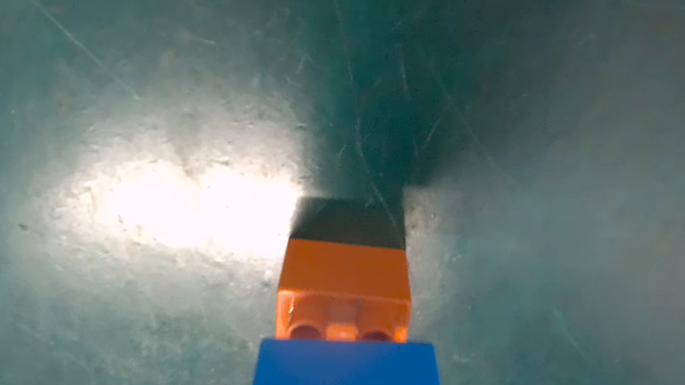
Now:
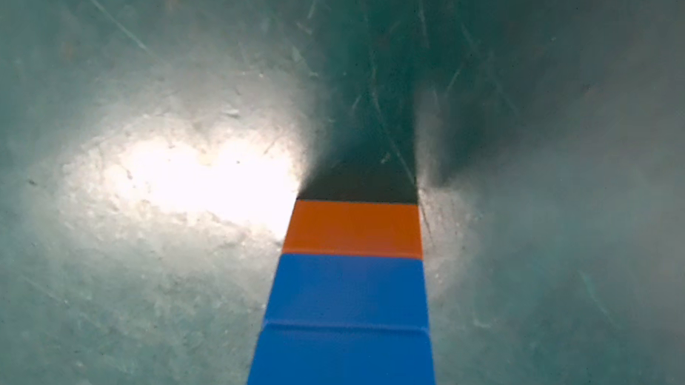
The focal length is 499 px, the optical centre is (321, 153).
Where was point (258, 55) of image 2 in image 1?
[248, 107]
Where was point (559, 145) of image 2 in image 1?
[530, 191]
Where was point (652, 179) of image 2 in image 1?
[615, 222]
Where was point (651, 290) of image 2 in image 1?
[617, 325]
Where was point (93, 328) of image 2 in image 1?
[80, 368]
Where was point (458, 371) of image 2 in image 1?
out of view
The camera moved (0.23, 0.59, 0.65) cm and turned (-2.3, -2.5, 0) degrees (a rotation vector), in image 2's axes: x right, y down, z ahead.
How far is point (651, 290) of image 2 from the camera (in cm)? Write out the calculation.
Same point in image 1: (617, 325)
Lens distortion: small, but non-square pixels can throw off triangulation
Depth ≈ 13.3 cm
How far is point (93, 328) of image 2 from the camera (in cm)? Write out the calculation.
Same point in image 1: (80, 368)
Lens distortion: small, but non-square pixels can throw off triangulation
Depth ≈ 15.9 cm
